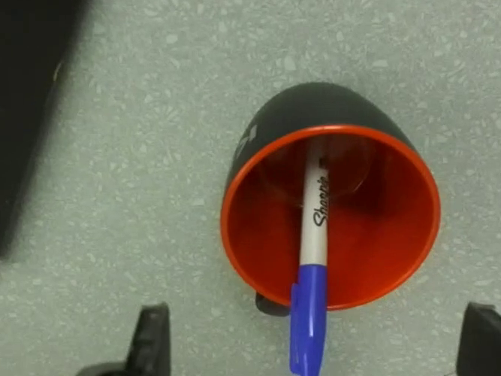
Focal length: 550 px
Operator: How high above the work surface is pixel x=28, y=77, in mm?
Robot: 20
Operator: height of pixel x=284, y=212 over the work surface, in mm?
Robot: 21
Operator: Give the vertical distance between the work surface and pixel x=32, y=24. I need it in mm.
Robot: 22
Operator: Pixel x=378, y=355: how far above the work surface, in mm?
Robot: 0
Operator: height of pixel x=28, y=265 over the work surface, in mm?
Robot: 0
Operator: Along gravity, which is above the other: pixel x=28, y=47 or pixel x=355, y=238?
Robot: pixel x=355, y=238
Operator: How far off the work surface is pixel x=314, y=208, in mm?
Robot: 62
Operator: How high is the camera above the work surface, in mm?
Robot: 285
